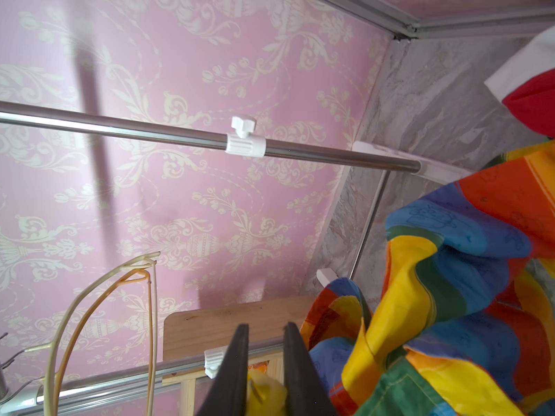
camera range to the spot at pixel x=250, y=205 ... 66.0 cm.
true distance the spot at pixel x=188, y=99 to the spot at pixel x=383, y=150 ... 43.9 cm.
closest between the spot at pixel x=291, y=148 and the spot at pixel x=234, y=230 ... The spot at pixel x=291, y=148.
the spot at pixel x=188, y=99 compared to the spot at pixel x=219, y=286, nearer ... The spot at pixel x=188, y=99.
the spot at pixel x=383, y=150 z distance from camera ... 54.2 cm.
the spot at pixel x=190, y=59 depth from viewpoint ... 44.2 cm.
